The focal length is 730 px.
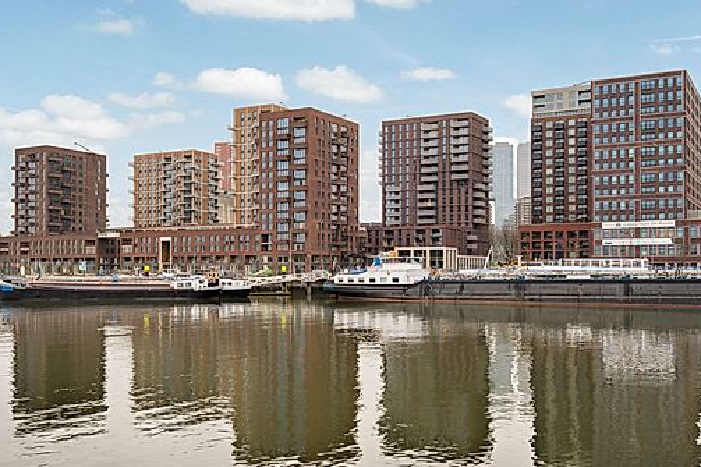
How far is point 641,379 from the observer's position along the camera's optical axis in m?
42.0

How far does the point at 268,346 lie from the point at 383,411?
26.2 metres

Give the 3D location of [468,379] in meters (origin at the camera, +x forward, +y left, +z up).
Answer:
(42.28, -6.84, -8.47)

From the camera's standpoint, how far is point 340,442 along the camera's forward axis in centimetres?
2845

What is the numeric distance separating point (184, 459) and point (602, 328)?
186 feet

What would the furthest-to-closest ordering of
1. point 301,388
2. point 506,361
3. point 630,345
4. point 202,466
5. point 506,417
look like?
point 630,345 > point 506,361 > point 301,388 > point 506,417 > point 202,466

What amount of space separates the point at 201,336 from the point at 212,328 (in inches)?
325

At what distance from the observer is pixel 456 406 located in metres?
35.0

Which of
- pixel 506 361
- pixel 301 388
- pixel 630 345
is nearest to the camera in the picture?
pixel 301 388

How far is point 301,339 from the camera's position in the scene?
64327mm

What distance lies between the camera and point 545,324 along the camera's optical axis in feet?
258

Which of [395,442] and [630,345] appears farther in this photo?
[630,345]

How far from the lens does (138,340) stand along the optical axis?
62.6 m

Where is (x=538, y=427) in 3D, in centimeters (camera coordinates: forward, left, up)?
(3086, -793, -817)

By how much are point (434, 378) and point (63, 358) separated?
2647 centimetres

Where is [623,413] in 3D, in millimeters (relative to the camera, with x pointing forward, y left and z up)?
(33204, -12347, -8142)

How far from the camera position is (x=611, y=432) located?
1171 inches

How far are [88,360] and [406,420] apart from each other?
1084 inches

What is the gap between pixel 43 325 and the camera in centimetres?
7855

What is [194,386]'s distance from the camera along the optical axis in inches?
1569

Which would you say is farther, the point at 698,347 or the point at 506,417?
the point at 698,347

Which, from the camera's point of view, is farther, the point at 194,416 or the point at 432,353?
the point at 432,353

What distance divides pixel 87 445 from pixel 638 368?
33.5 meters
